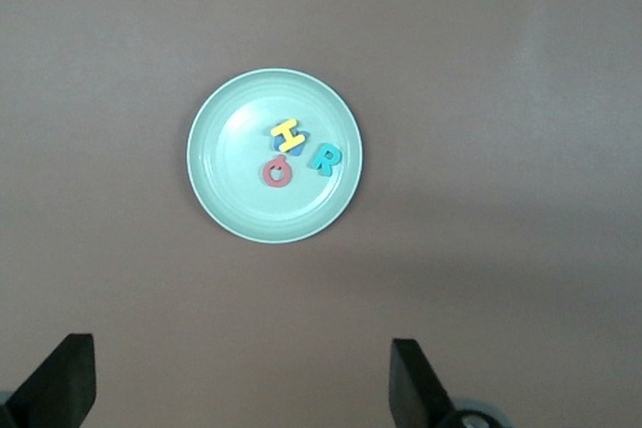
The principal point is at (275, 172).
how far is the blue letter from the camera along each axis (x right, y down, z forward)? give three numbers in cm.
Answer:
(2.3, -2.4, 59.1)
